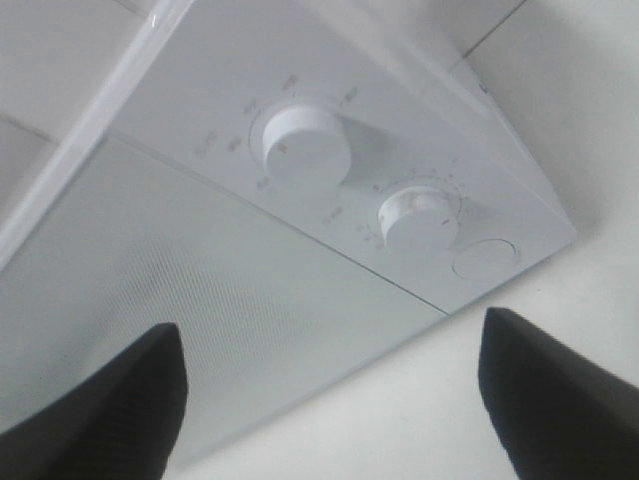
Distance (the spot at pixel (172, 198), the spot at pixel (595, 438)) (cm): 19.4
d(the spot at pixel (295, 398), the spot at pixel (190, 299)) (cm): 14.2
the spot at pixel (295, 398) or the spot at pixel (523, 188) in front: spot at pixel (523, 188)
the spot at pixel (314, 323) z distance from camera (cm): 31.4
